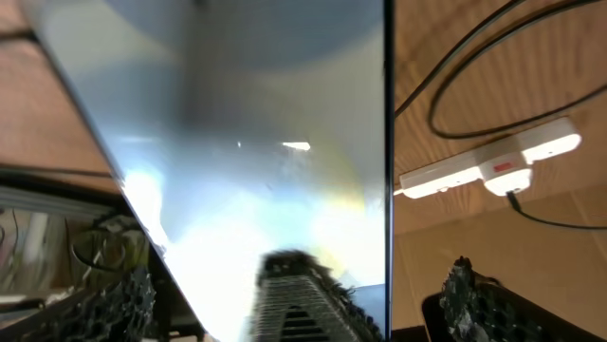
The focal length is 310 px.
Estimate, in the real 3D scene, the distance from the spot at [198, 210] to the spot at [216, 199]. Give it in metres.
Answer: 0.007 metres
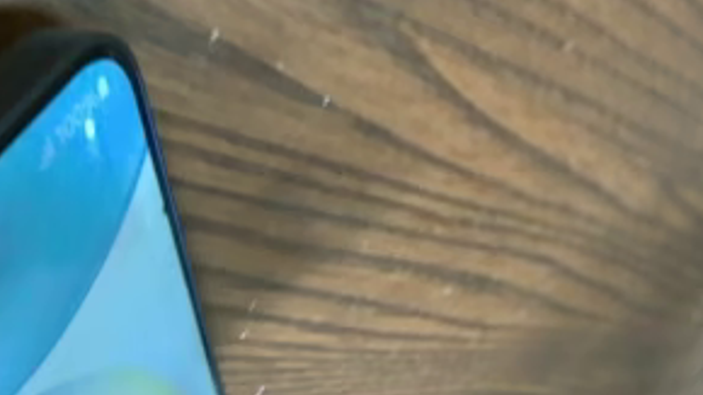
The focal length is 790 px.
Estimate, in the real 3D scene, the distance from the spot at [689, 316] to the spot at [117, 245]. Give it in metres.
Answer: 0.281 metres
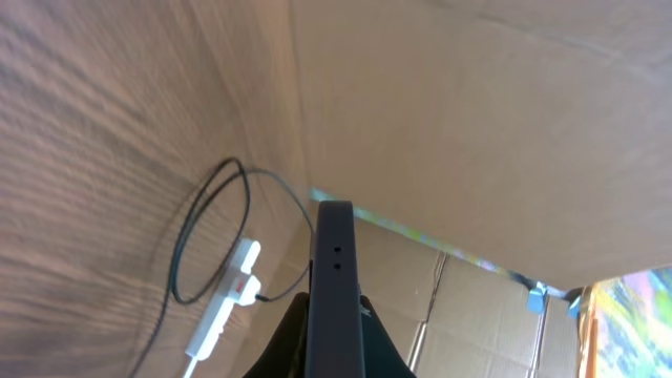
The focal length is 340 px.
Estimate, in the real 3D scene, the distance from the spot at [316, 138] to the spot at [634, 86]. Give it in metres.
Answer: 0.514 metres
